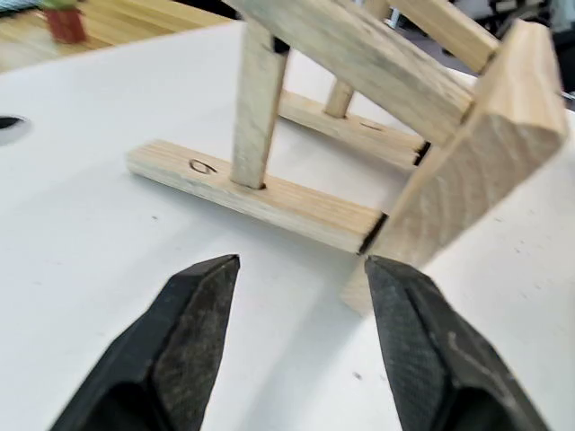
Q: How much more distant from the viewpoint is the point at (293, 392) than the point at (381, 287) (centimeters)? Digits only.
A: 6.3
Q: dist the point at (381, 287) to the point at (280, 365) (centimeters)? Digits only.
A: 9.8
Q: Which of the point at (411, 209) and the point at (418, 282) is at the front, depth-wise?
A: point at (418, 282)
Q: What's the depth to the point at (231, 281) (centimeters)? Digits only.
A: 9.2
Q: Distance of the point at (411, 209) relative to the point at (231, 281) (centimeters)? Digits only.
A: 8.0
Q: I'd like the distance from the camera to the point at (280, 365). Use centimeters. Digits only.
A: 15.5
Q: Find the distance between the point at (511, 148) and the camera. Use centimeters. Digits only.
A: 8.8
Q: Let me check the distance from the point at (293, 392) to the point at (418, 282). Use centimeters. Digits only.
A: 11.0
